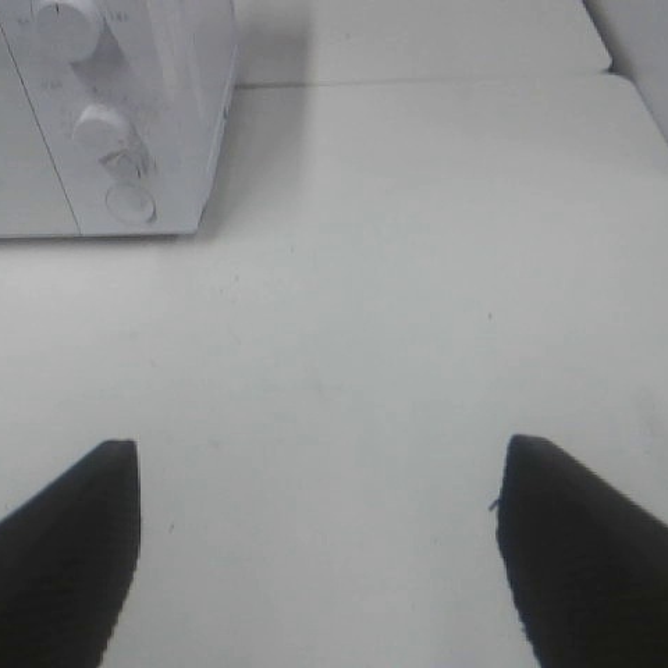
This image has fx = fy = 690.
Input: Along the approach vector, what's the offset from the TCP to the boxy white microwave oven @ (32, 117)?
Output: Something like 38.5 cm.
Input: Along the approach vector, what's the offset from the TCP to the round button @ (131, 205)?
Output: Something like 41.4 cm.
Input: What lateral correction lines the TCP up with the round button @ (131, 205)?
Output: About 13.0 cm left.
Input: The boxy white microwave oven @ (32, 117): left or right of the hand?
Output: I'm going with left.
